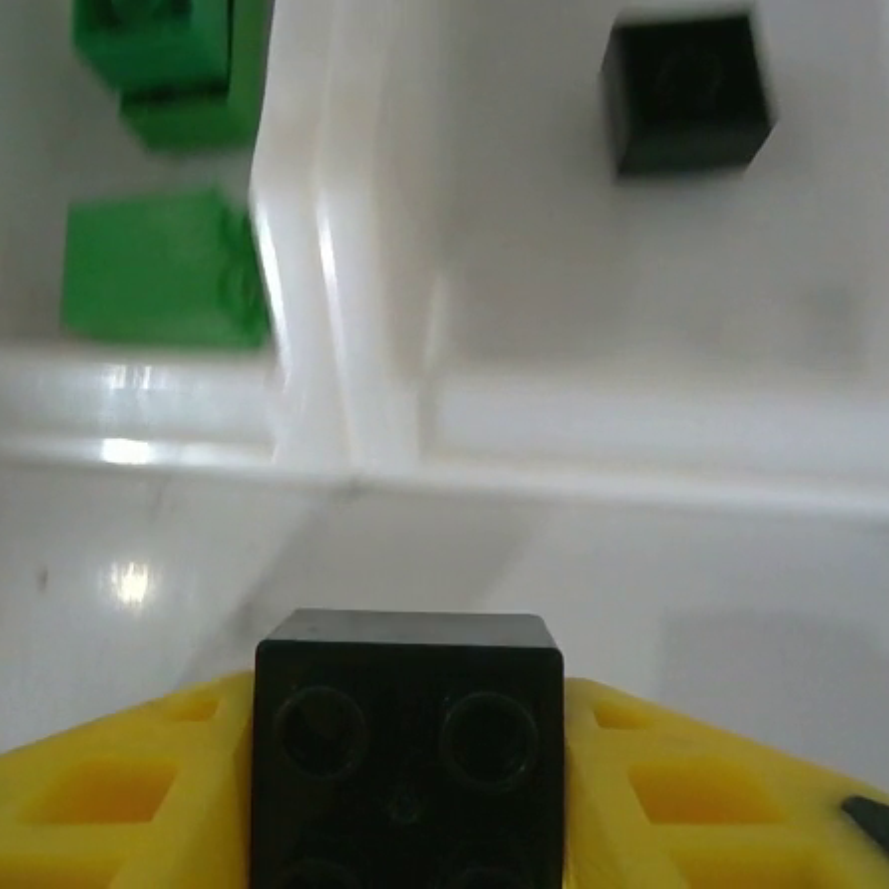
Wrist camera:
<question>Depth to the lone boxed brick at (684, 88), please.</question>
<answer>17 centimetres</answer>
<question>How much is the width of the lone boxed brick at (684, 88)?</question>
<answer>3 centimetres</answer>
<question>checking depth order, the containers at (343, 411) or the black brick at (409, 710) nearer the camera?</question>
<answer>The black brick</answer>
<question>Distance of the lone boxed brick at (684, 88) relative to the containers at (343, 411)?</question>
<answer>11 centimetres</answer>
